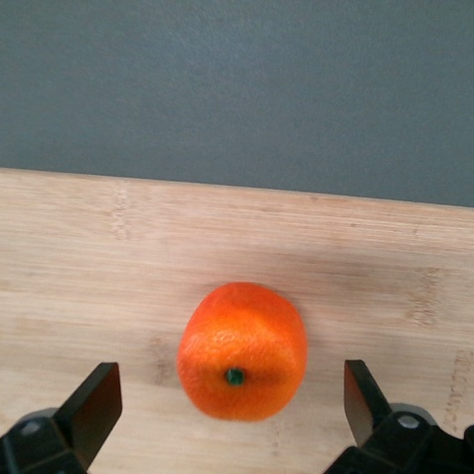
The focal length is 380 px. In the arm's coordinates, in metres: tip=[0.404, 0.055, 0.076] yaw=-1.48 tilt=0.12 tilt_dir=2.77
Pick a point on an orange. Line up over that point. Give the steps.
Orange: pixel (242, 350)
Spot straight below the gripper: (237, 368)
Error right in the image ≈ 0.003 m
Error up in the image ≈ 0.009 m
Image right, in the arm's axes = (cos(yaw), sin(yaw)) = (cos(-1.48), sin(-1.48)) = (0.091, -0.996)
Image up, in the arm's axes = (-sin(yaw), cos(yaw)) = (0.996, 0.091)
Move = error right × image right + error up × image up = 0.003 × (0.091, -0.996) + 0.009 × (0.996, 0.091) = (0.009, -0.002) m
New position = tip + move = (0.404, 0.055) + (0.009, -0.002) = (0.413, 0.053) m
Length of the move = √(0.009² + (-0.002)²) = 0.009 m
Lined up before the move (within 0.02 m)? 0.009 < 0.02, so yes
